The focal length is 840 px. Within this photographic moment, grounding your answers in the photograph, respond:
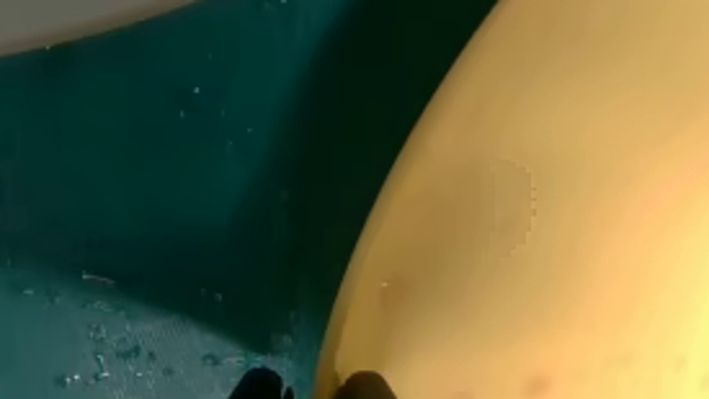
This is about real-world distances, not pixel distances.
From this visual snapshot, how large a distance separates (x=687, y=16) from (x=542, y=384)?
0.047 m

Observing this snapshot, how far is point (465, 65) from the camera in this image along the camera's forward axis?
9.2 cm

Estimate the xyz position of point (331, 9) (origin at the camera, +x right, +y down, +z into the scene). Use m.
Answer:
(-0.003, -0.021, 0.091)

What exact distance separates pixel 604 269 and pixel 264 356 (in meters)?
0.043

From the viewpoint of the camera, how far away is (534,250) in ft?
0.327

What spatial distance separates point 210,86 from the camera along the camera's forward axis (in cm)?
9.2

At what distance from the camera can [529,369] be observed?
105 mm

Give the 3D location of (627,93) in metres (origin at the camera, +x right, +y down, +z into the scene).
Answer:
(0.031, -0.012, 0.095)

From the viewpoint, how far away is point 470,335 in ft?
0.334

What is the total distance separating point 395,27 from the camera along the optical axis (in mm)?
92

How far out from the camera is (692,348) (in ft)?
0.356

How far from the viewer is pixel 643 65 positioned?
0.309 ft

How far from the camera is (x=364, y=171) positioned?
9.8 centimetres

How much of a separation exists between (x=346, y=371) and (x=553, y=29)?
0.151ft

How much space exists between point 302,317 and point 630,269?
40mm

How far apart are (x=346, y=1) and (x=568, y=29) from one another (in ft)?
0.080

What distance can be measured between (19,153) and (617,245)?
0.229 feet

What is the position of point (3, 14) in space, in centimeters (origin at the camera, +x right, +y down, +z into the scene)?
(-3.0, -1.6, 7.0)
